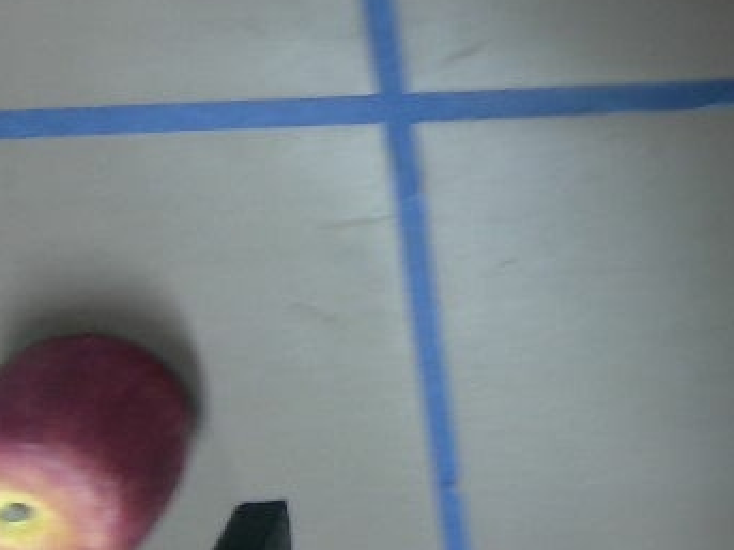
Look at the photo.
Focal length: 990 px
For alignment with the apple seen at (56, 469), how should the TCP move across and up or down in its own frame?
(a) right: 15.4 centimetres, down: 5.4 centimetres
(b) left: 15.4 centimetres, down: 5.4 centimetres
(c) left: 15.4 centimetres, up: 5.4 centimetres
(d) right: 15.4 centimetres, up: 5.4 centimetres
b
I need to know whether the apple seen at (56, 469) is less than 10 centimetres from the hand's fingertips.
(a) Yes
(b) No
b
